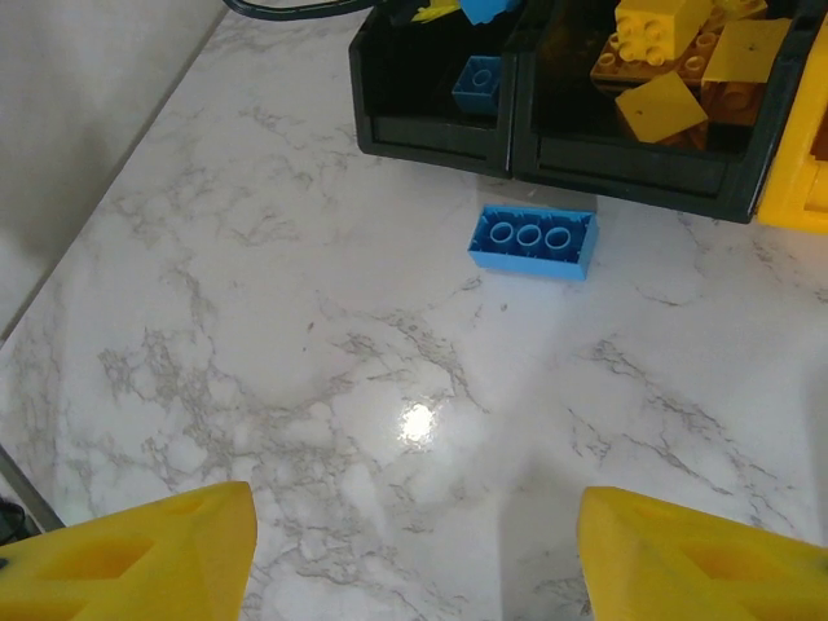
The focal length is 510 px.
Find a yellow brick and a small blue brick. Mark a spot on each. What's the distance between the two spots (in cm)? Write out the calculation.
Yellow brick: at (656, 29), depth ≈ 25.7 cm
Small blue brick: at (524, 239), depth ≈ 28.2 cm
Difference across the image ≈ 12.1 cm
Depth difference = 28.2 − 25.7 = 2.5 cm
Total distance = √(difference across the image² + depth difference²) = √(12.1² + 2.5²) = 12.4 cm
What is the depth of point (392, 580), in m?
0.257
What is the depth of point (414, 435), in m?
0.283
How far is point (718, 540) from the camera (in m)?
0.070
